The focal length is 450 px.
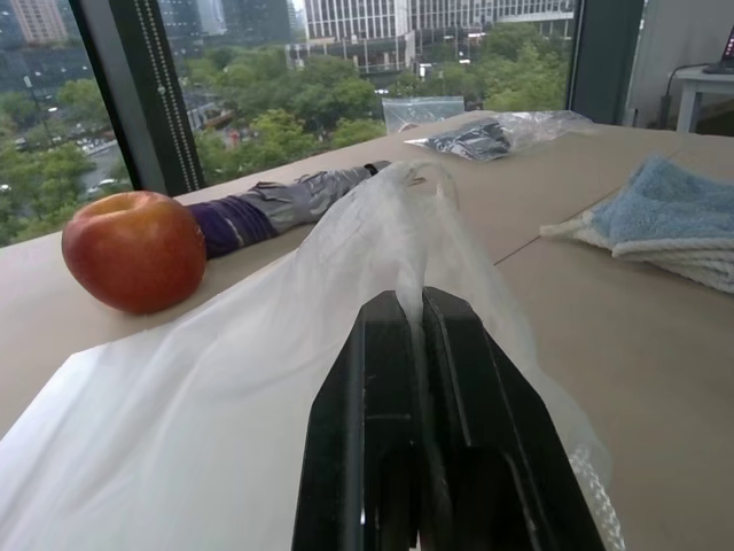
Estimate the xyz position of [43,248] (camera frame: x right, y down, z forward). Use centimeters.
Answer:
(-31.4, -2.7, 43.7)

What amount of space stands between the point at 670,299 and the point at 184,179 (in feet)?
2.331

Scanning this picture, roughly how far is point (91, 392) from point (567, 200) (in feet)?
1.338

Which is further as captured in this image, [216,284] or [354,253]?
[216,284]

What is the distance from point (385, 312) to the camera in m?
0.079

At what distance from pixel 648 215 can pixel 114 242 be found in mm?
357

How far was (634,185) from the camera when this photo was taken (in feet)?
1.114

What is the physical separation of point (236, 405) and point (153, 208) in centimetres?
15.4

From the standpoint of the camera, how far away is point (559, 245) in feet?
1.173

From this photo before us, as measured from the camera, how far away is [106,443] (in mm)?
209

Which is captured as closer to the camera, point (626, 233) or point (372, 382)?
point (372, 382)

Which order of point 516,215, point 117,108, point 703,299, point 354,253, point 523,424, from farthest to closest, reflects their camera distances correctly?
point 117,108, point 516,215, point 703,299, point 354,253, point 523,424

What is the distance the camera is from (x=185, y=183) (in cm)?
76.5

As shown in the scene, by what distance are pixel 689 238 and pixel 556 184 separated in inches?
7.82

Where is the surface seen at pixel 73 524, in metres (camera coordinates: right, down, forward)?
(-0.115, 0.096, 0.176)

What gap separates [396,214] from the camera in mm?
124

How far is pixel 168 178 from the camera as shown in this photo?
0.750 metres

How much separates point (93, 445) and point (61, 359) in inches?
4.08

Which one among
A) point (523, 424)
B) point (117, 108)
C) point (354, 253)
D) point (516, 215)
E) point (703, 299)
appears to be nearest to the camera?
point (523, 424)

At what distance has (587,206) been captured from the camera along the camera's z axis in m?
0.414

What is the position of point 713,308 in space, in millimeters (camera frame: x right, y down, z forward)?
(206, 19, 272)

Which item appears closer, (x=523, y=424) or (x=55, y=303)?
(x=523, y=424)

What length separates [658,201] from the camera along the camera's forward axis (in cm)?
32.8
